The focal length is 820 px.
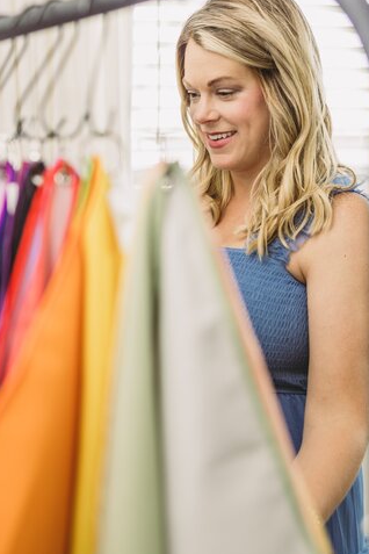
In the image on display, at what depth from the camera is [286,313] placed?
105cm

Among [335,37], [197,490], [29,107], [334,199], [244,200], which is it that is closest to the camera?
[197,490]

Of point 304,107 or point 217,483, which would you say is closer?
point 217,483

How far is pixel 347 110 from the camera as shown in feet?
7.83

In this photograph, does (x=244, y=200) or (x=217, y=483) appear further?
(x=244, y=200)

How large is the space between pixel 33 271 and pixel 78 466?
0.13 m

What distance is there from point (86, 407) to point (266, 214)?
2.10 feet

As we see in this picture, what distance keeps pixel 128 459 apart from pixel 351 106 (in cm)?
208

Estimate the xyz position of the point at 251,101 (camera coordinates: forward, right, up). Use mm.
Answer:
(1091, 89, 235)

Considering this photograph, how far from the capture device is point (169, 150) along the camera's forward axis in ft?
7.20

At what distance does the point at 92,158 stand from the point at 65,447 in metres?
0.20

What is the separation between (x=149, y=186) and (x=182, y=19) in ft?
6.01

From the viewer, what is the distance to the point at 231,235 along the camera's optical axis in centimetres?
121

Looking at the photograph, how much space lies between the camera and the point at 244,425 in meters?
0.45

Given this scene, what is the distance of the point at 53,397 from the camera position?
1.60 ft

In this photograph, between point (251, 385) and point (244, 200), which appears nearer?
point (251, 385)

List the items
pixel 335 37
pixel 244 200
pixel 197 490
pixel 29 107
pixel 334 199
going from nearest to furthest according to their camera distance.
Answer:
1. pixel 197 490
2. pixel 334 199
3. pixel 244 200
4. pixel 29 107
5. pixel 335 37

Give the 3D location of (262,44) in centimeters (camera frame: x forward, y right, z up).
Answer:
(106, 10, 30)

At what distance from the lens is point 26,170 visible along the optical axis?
612 millimetres

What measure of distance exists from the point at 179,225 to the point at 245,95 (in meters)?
0.64

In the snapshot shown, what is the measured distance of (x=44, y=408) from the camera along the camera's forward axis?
483 mm

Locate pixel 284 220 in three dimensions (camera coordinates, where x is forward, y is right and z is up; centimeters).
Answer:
(107, 13, 7)

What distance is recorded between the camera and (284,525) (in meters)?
0.44
